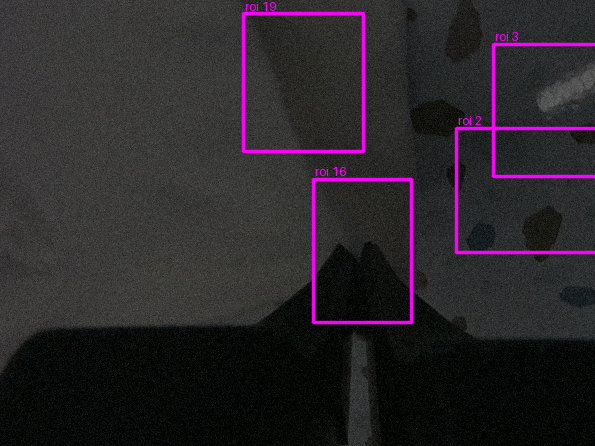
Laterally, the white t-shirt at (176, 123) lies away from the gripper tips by 8.4 centimetres left.
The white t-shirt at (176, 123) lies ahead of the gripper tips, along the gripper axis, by 7.1 centimetres.
